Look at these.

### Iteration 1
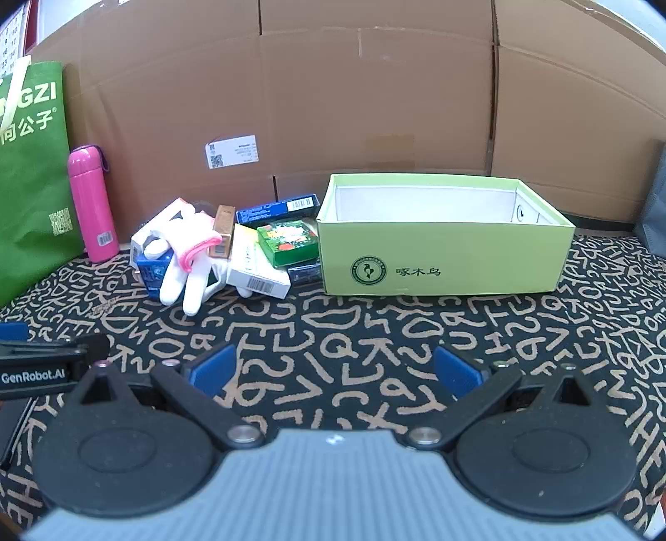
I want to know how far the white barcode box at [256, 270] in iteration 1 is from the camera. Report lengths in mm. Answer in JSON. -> {"result_mm": 308}
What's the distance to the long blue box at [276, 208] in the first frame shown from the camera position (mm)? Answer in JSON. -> {"result_mm": 394}

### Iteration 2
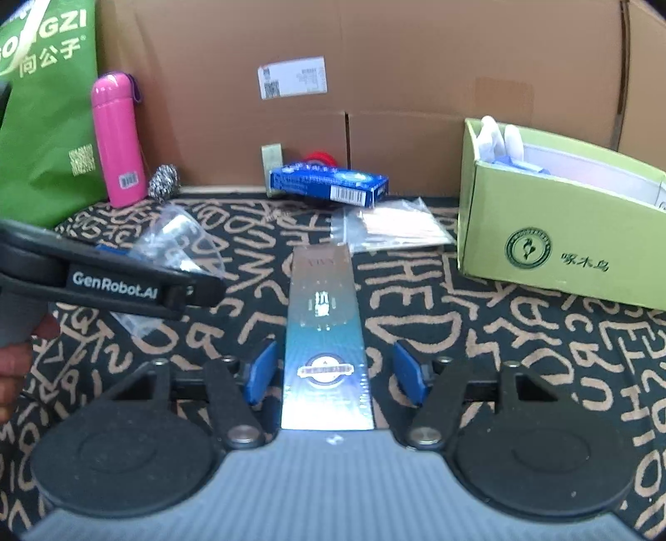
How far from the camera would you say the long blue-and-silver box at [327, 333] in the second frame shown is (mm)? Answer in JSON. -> {"result_mm": 128}

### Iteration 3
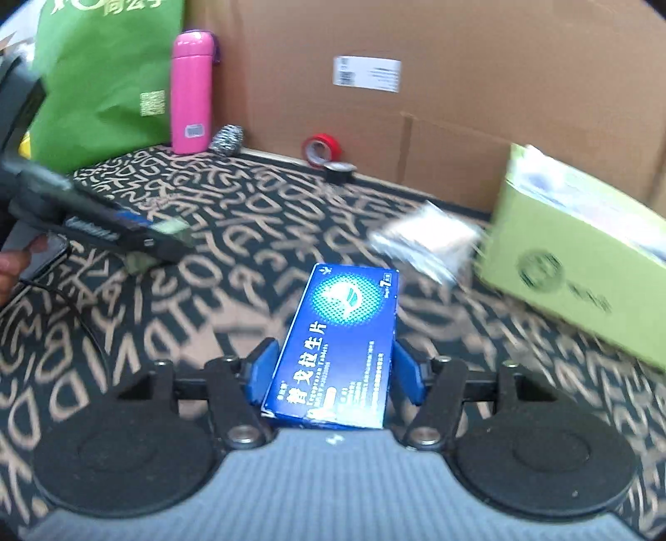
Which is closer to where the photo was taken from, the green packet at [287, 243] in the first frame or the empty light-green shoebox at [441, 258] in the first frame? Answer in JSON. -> {"result": "empty light-green shoebox"}
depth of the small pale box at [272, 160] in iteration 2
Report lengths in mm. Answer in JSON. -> {"result_mm": 331}
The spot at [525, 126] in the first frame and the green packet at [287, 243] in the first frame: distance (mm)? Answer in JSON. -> {"result_mm": 409}
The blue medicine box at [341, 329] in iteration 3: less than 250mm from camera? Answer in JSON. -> {"result": true}
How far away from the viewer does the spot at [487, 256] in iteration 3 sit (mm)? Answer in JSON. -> {"result_mm": 227}
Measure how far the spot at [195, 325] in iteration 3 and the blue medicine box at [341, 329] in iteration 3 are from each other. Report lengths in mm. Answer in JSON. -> {"result_mm": 101}
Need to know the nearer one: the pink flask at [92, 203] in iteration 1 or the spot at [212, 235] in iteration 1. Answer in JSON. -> {"result": "spot at [212, 235] in iteration 1"}
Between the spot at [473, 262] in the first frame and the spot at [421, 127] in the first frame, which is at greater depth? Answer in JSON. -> {"result": "spot at [421, 127] in the first frame"}
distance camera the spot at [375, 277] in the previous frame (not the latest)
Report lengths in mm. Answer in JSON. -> {"result_mm": 219}
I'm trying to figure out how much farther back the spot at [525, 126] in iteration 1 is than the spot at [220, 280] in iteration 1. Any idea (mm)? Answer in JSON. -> {"result_mm": 74}
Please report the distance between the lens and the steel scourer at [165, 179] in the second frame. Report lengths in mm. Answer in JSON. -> {"result_mm": 355}
